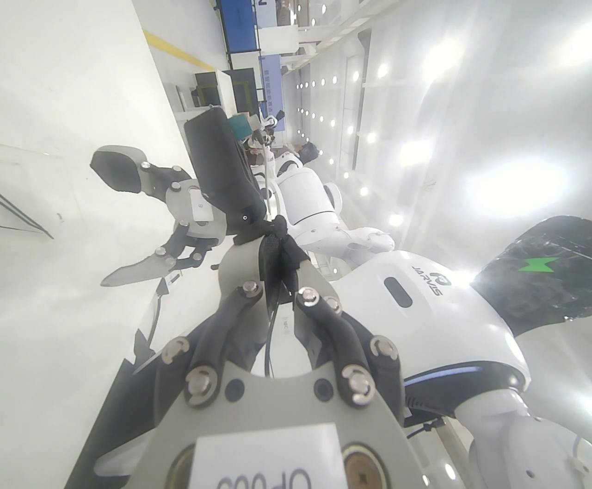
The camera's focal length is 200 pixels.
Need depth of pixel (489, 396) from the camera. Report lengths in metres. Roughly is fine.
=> ~0.31 m
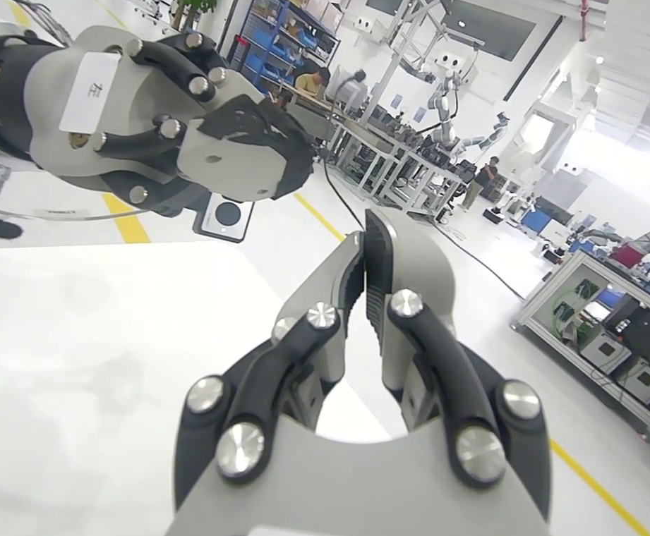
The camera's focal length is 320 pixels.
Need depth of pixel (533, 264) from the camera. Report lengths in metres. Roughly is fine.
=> ~4.92 m
